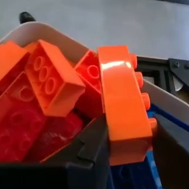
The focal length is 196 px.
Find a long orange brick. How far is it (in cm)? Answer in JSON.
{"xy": [124, 105], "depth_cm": 10.3}
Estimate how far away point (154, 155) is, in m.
0.101
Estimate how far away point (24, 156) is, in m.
0.144
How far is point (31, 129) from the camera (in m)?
0.143
